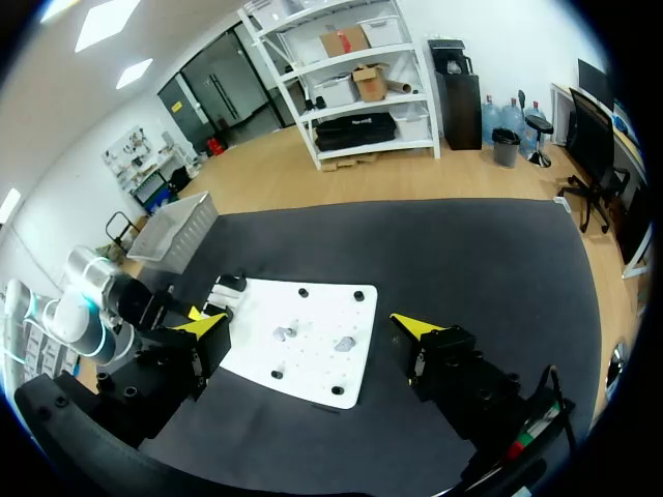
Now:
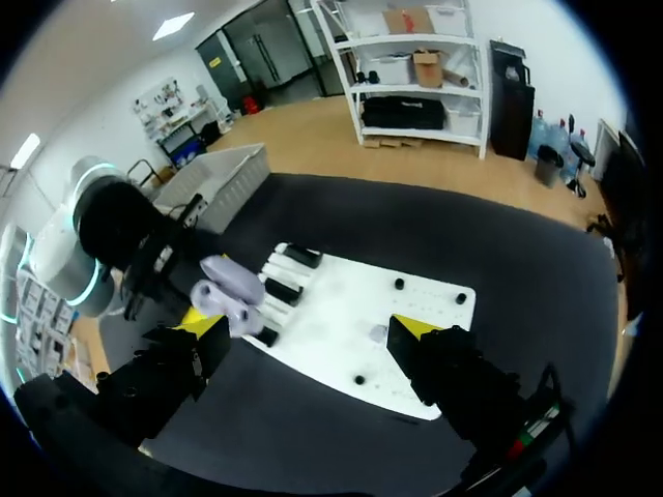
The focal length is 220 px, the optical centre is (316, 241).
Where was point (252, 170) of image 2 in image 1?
[201, 216]
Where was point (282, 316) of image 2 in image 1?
hidden
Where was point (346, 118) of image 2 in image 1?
[303, 146]
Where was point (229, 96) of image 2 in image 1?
[194, 140]
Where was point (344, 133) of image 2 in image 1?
[303, 161]
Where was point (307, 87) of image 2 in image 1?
[265, 121]
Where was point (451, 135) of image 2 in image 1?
[403, 142]
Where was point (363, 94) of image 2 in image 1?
[315, 121]
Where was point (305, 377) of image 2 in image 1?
[239, 376]
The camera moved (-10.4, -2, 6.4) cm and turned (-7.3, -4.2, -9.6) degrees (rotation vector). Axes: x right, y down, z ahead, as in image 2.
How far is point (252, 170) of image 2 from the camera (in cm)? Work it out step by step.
Match in image 1: (201, 216)
Lens distortion: too large to triangulate
Depth by eye ~ 47.4 cm
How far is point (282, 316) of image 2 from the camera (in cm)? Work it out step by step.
Match in image 1: hidden, so can't triangulate
Depth by eye ~ 27.5 cm
